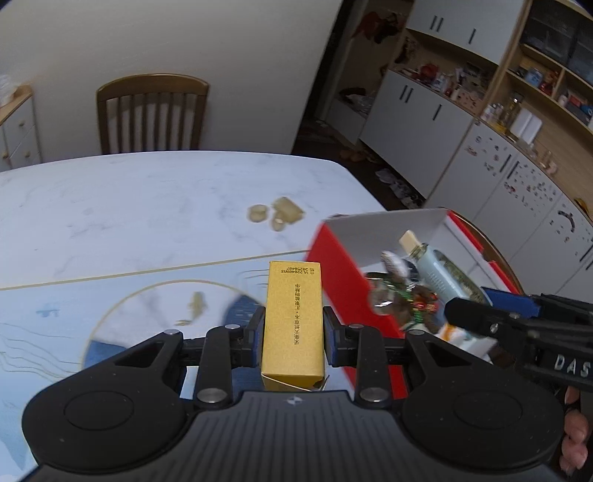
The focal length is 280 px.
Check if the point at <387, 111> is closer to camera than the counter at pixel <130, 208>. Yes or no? No
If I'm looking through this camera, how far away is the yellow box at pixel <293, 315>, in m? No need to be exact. About 0.13 metres
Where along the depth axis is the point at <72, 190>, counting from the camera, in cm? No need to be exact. About 36 centimetres
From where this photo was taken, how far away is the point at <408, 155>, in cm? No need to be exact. About 214 centimetres
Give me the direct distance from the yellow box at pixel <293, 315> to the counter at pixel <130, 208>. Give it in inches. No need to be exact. About 14 inches
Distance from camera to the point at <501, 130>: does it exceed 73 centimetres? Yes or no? Yes
